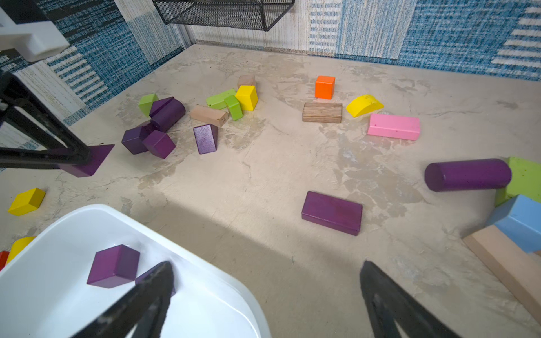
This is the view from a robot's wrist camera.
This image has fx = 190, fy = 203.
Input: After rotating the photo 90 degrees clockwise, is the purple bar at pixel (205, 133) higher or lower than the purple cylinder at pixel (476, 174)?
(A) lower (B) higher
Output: B
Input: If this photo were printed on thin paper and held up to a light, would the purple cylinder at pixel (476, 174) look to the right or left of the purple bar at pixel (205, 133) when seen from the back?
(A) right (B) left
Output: B
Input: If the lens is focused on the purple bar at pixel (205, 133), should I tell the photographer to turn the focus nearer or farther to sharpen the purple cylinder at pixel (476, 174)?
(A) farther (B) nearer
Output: B
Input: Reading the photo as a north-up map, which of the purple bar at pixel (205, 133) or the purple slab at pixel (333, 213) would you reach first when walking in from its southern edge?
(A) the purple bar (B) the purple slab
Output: B
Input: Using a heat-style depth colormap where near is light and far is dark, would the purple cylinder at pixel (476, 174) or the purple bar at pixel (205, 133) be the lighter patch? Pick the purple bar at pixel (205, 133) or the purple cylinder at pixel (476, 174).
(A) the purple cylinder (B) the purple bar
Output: A
